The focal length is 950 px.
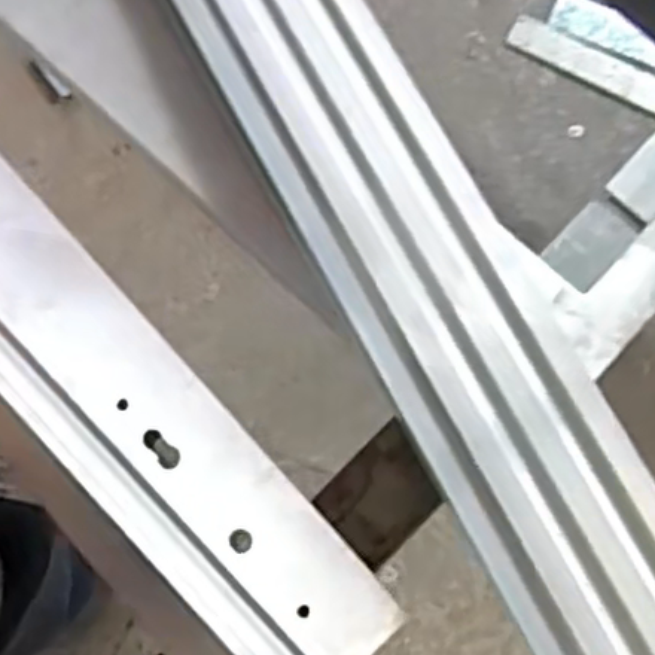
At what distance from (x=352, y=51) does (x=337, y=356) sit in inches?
22.28

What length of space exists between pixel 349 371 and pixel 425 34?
516 millimetres

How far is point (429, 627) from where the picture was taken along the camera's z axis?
3.784 feet

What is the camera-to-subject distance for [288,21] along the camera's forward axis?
73.1 cm

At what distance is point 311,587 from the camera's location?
0.701 metres

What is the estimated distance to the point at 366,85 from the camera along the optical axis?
0.731m

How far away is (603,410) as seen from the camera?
0.693 m

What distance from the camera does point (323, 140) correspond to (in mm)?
723

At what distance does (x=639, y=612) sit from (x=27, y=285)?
1.725ft

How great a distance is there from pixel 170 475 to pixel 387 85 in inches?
13.50

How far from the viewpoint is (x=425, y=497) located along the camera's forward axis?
766 millimetres

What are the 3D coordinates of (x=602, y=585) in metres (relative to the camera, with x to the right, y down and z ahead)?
(0.188, 0.176, 0.637)

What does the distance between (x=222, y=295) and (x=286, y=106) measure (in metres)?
0.575

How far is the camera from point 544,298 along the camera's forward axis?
736 millimetres

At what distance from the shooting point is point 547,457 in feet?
2.176

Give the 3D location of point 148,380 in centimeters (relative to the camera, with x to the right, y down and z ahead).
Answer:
(-13.9, 4.1, 75.3)

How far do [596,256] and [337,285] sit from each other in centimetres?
25.9

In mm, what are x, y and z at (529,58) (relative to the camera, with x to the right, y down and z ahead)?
(294, -389, 1358)
